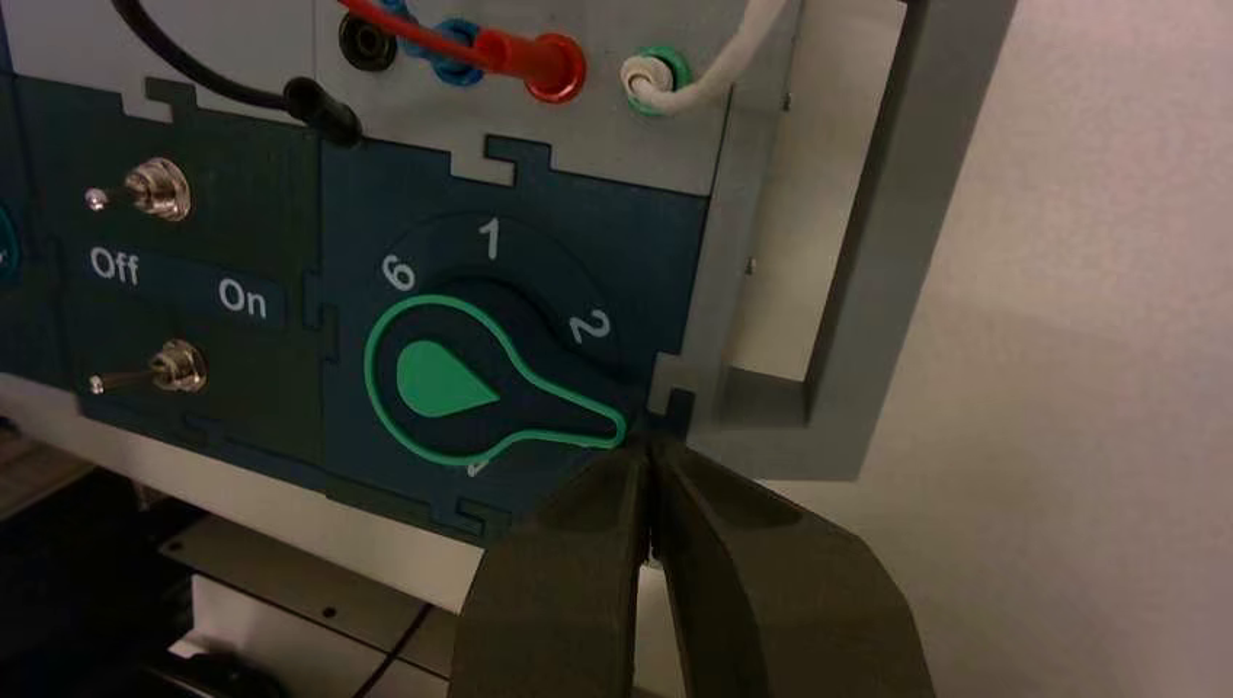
Measure the width of the knob from the image. Measure in mm. Answer: about 52 mm
I want to know how far the knob is from the camera. Measure in mm. Answer: about 142 mm
